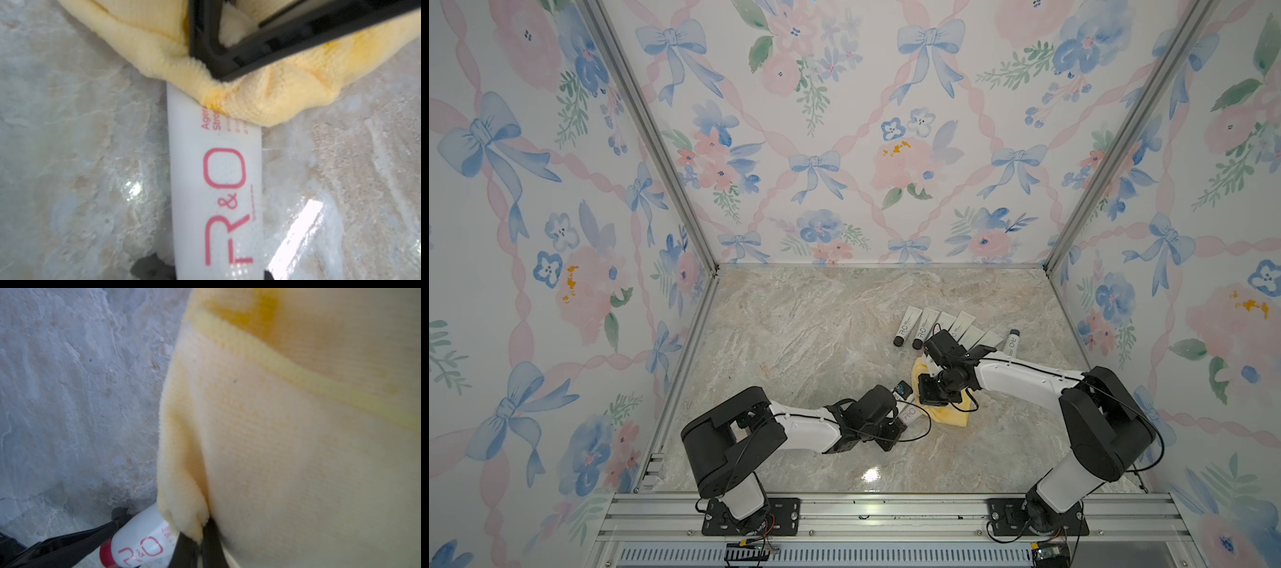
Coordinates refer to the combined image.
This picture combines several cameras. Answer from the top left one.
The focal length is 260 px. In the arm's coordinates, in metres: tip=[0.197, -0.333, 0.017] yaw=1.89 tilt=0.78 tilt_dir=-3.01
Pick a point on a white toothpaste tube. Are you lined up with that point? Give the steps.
White toothpaste tube: at (214, 204)
Spot straight below the gripper: (222, 279)
Error right in the image ≈ -0.007 m
Error up in the image ≈ 0.024 m
Image right, in the arm's axes = (cos(yaw), sin(yaw)) = (cos(1.89), sin(1.89)) = (-0.314, 0.949)
Image up, in the arm's axes = (-sin(yaw), cos(yaw)) = (-0.949, -0.314)
Move = error right × image right + error up × image up = -0.007 × (-0.314, 0.949) + 0.024 × (-0.949, -0.314) = (-0.021, -0.014) m
Goal = tip + move = (0.197, -0.333) + (-0.021, -0.014) = (0.176, -0.347) m
Length of the move = √((-0.021)² + (-0.014)²) = 0.025 m
Lined up (within 0.02 m)? 0.025 ≥ 0.02, so no
